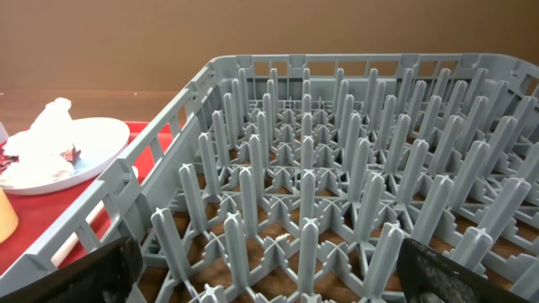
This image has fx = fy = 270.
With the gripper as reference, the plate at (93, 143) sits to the left.
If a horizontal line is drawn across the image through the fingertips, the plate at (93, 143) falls above it.
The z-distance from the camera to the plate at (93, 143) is 43.4 cm.
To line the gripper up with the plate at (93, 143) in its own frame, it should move 28.1 cm left and 9.9 cm down.
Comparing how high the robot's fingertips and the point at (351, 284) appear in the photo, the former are higher.
